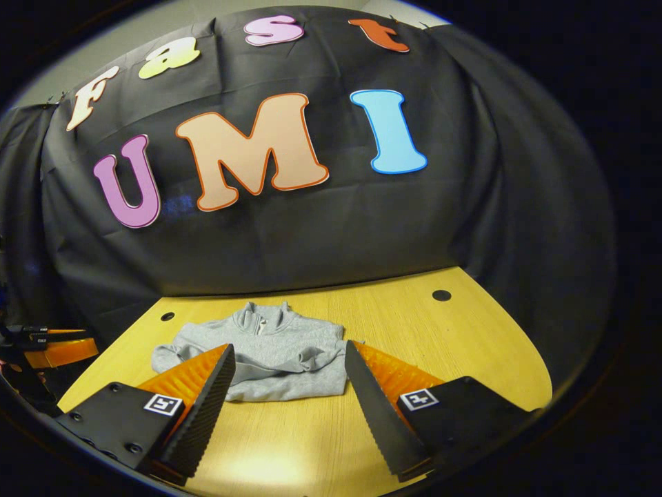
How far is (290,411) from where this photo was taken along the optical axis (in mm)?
259

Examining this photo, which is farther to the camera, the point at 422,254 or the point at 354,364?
the point at 422,254

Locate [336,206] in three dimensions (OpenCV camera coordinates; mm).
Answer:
(16, -125, 571)

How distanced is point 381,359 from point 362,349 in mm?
17

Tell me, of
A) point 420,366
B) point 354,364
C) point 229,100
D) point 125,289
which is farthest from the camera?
point 125,289

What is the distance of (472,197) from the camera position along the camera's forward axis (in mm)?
618

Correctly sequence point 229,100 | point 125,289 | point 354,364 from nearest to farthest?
point 354,364 < point 229,100 < point 125,289

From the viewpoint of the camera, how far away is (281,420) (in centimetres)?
23.9

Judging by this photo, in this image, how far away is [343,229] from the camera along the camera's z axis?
59.0 cm

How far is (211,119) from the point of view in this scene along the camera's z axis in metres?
0.43

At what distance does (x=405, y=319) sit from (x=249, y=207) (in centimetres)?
49.7

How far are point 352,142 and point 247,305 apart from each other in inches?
22.20

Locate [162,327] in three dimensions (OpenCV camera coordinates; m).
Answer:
(-0.475, 0.263, 0.464)

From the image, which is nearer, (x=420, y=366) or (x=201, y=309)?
(x=420, y=366)

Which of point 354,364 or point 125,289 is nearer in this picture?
point 354,364

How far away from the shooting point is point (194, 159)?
0.46 m

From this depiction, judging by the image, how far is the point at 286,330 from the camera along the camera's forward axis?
0.46 metres

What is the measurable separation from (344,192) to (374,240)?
0.17m

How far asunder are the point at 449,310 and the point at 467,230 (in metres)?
0.34

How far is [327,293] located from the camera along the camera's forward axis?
0.61m

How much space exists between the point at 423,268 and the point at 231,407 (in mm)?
651

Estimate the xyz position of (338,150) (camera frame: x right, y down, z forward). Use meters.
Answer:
(0.031, -0.289, 0.528)

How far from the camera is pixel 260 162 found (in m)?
0.50
